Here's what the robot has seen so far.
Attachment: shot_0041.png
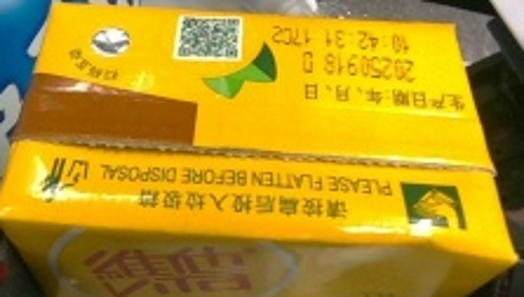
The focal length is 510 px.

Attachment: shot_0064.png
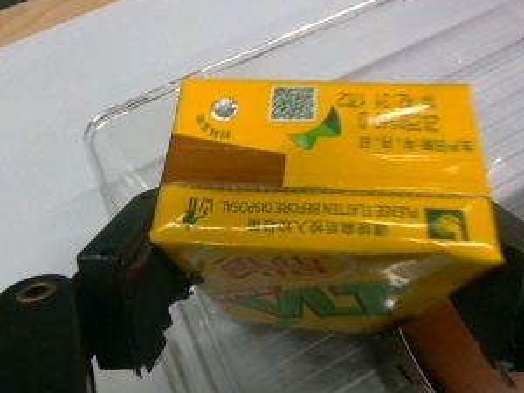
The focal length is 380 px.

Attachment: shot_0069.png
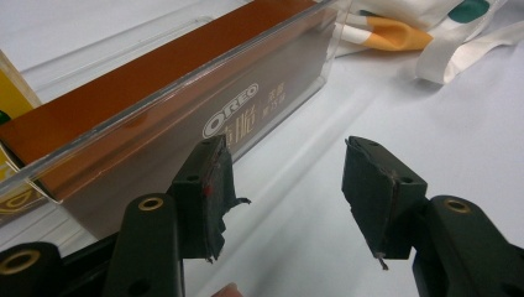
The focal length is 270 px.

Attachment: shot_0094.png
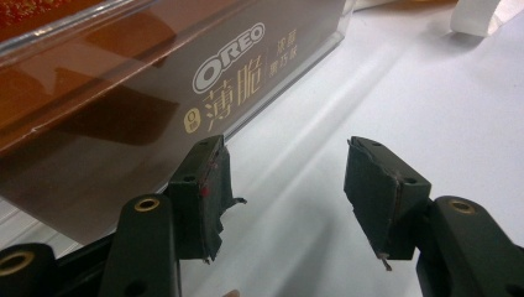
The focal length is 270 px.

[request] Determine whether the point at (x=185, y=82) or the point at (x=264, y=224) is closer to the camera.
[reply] The point at (x=185, y=82)
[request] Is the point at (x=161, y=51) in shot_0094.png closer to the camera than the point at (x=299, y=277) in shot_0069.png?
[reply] Yes
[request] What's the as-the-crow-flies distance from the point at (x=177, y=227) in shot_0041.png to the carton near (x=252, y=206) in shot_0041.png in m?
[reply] 0.010m
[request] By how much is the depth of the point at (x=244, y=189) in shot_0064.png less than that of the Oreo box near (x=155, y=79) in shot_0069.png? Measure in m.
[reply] 0.051m
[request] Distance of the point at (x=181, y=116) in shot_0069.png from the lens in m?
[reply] 0.111m
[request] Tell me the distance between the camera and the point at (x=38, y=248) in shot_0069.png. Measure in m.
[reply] 0.054m
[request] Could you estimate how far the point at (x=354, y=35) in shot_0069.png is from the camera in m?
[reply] 0.231m
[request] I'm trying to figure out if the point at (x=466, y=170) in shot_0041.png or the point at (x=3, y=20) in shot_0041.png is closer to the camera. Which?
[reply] The point at (x=466, y=170) in shot_0041.png
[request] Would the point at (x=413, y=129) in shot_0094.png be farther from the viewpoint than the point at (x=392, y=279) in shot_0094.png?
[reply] Yes
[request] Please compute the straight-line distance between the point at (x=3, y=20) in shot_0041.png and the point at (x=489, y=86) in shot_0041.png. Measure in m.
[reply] 0.223m
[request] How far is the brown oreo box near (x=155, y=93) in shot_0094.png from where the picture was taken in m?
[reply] 0.083m
